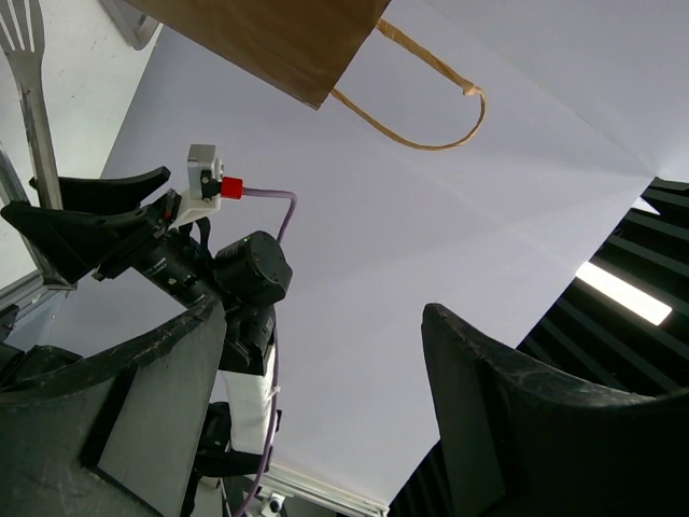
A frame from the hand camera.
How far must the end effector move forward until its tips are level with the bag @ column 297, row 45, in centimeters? Around 13.3 centimeters to go.
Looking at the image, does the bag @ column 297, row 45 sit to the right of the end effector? No.
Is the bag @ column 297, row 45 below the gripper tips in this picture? No.
